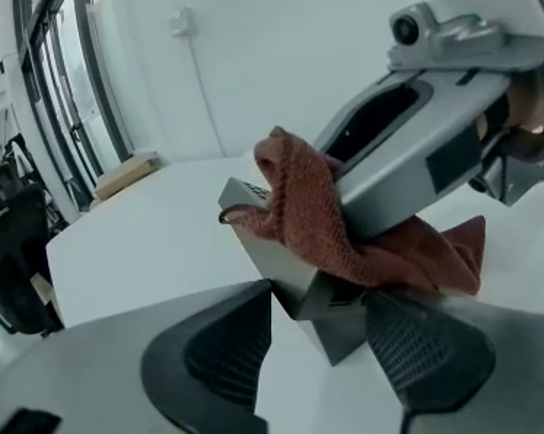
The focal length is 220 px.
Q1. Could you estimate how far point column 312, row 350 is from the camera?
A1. 7.3 inches

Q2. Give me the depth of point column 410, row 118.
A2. 3.4 inches

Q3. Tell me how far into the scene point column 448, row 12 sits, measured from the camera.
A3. 2.6 inches

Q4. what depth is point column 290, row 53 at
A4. 19.1 inches

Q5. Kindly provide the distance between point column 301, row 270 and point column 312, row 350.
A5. 5.9 inches

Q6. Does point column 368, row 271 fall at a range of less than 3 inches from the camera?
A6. no

